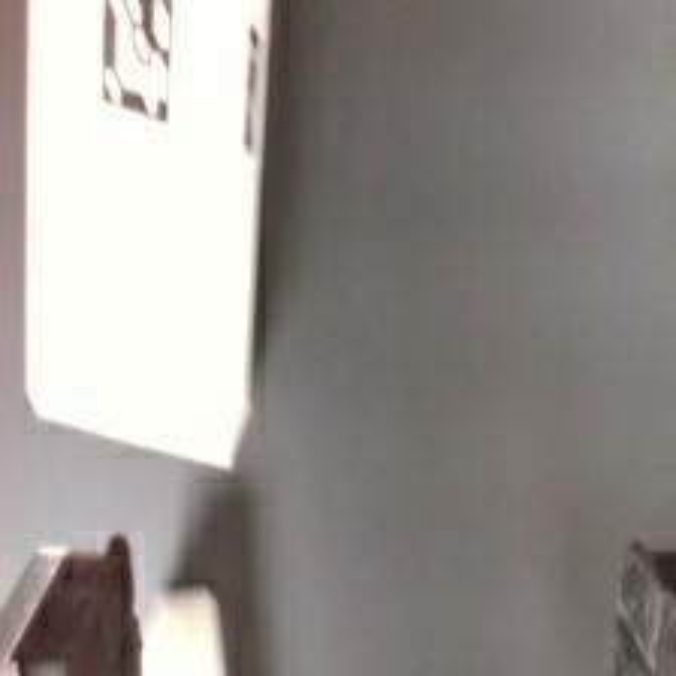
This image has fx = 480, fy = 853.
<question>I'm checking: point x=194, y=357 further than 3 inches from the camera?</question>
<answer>Yes</answer>
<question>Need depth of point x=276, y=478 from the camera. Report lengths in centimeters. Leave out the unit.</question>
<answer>17.7</answer>
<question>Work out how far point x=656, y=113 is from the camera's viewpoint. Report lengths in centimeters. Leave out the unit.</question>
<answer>15.9</answer>
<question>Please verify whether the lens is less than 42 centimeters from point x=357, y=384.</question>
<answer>Yes</answer>
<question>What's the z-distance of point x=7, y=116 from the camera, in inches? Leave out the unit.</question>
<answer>6.4</answer>
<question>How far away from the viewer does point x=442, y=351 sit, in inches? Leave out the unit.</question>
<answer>6.7</answer>
